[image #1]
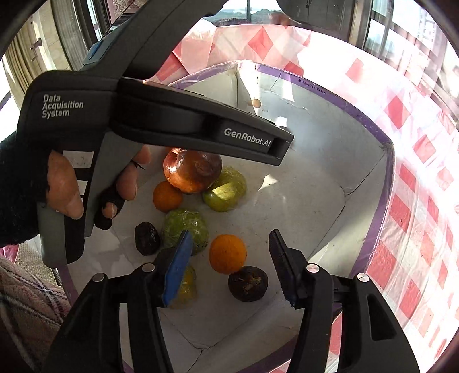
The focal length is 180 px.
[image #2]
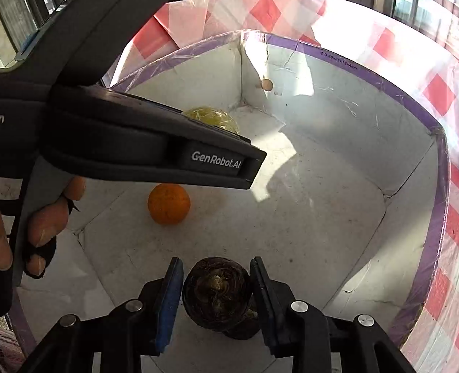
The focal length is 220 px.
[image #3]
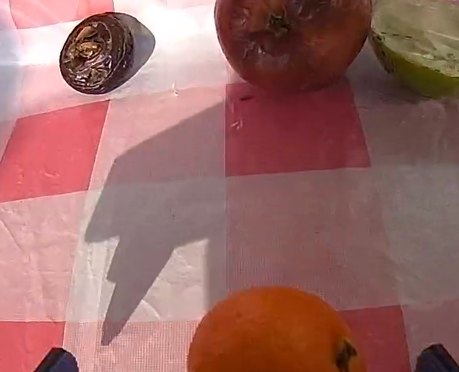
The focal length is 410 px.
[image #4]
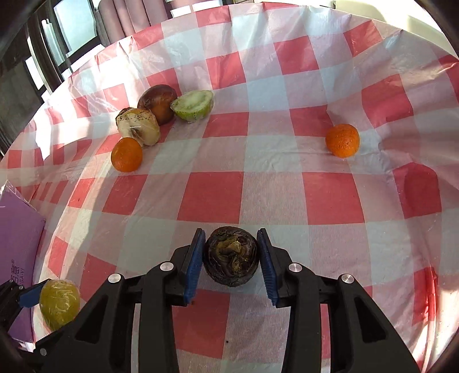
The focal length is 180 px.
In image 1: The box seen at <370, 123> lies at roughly 13.9 cm from the camera.
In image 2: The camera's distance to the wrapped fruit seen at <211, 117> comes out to 16.0 cm.
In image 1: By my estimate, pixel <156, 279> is 7.1 cm from the camera.
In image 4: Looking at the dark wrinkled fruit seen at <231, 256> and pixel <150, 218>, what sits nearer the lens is the dark wrinkled fruit seen at <231, 256>.
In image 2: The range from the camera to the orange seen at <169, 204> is 20.0 cm.
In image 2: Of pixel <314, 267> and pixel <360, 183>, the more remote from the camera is pixel <360, 183>.
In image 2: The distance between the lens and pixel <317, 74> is 20.9 cm.
